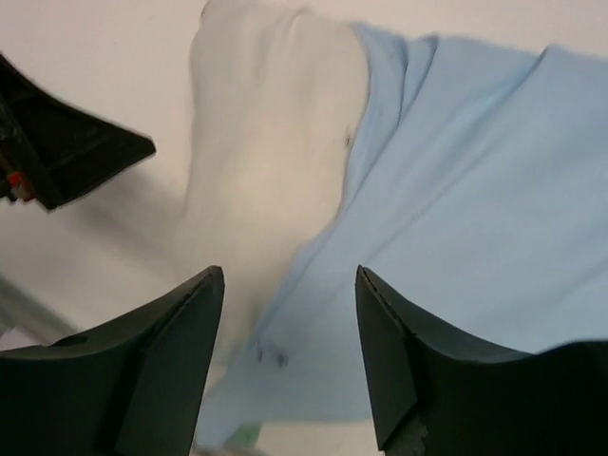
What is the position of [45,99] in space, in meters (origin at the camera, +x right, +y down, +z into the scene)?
(-0.148, -0.077, 0.210)

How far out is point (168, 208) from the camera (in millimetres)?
430

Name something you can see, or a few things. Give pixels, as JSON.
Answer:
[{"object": "pillow", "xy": [267, 142]}, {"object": "blue cloth", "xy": [456, 218]}]

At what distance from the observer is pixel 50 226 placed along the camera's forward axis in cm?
42.8

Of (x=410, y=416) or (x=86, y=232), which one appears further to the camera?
(x=86, y=232)

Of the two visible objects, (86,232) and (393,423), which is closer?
(393,423)

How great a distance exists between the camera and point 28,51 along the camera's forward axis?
0.424m

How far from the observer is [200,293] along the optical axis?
115 millimetres

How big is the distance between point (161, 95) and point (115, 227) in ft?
0.532

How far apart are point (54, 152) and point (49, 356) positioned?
209 millimetres

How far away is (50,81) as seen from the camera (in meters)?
0.425

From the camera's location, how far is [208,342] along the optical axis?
127 mm

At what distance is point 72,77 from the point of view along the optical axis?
425mm

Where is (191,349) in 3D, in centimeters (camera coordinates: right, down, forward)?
(-3.2, 3.3, 10.7)

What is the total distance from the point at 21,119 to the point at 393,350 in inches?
9.19

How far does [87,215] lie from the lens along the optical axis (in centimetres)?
42.9

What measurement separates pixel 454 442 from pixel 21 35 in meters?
0.569

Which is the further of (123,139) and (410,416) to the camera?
(123,139)
